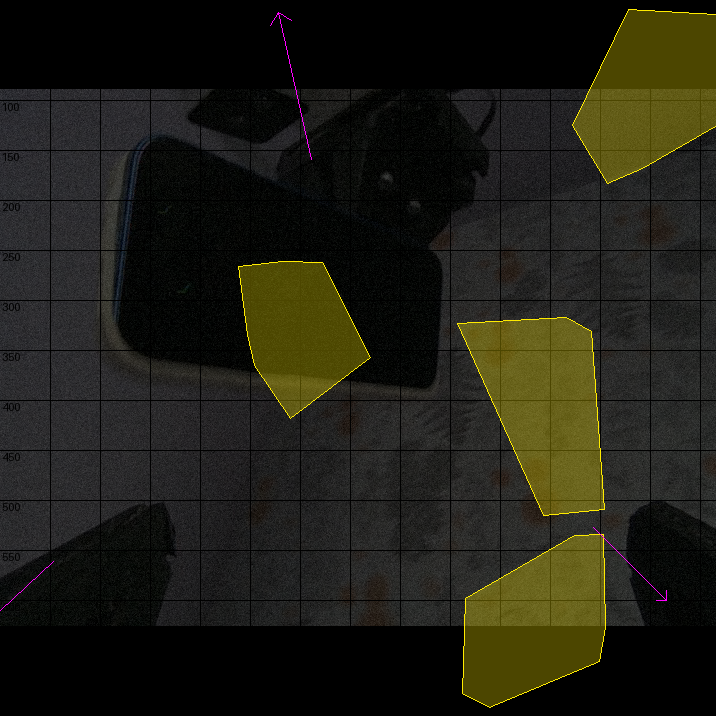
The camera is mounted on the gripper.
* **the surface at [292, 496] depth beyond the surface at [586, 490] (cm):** 22.3
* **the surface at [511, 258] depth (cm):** 71.8
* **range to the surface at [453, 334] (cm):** 69.6
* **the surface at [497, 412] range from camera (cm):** 58.0
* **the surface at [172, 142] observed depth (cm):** 15.1
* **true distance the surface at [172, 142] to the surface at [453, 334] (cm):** 58.0
